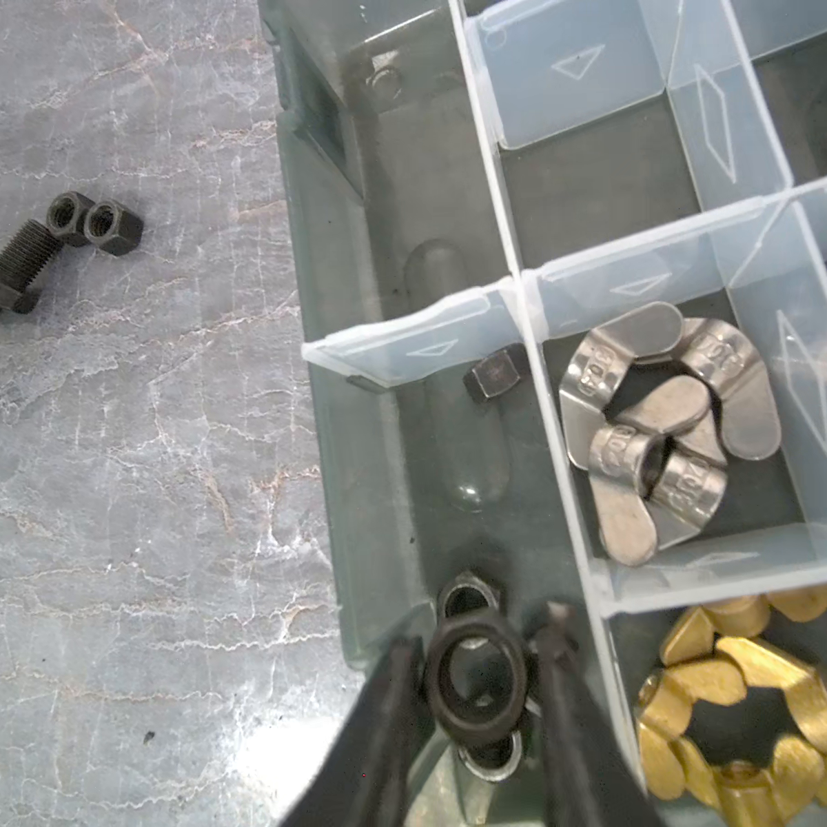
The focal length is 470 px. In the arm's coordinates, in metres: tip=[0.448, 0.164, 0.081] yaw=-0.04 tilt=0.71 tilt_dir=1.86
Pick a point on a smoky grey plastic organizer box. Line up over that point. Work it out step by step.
Smoky grey plastic organizer box: at (558, 61)
Where the gripper would land: (466, 663)
Error right in the image ≈ 0.023 m
Error up in the image ≈ 0.155 m
Image right, in the arm's axes = (cos(yaw), sin(yaw)) = (cos(-0.04), sin(-0.04)) = (0.999, -0.040)
Image up, in the arm's axes = (-sin(yaw), cos(yaw)) = (0.040, 0.999)
Move = error right × image right + error up × image up = 0.023 × (0.999, -0.040) + 0.155 × (0.040, 0.999) = (0.029, 0.154) m
New position = tip + move = (0.448, 0.164) + (0.029, 0.154) = (0.477, 0.318) m
Distance to move = √(0.029² + 0.154²) = 0.157 m
Lined up already (within 0.02 m)? 0.157 ≥ 0.02, so no
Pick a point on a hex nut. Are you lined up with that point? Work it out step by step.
Hex nut: at (66, 213)
Where the gripper would land: (466, 663)
Error right in the image ≈ -0.216 m
Error up in the image ≈ 0.157 m
Image right, in the arm's axes = (cos(yaw), sin(yaw)) = (cos(-0.04), sin(-0.04)) = (0.999, -0.040)
Image up, in the arm's axes = (-sin(yaw), cos(yaw)) = (0.040, 0.999)
Move = error right × image right + error up × image up = -0.216 × (0.999, -0.040) + 0.157 × (0.040, 0.999) = (-0.210, 0.165) m
New position = tip + move = (0.448, 0.164) + (-0.210, 0.165) = (0.238, 0.329) m
Distance to move = √((-0.210)² + 0.165²) = 0.267 m
Lined up (within 0.02 m)? 0.267 ≥ 0.02, so no
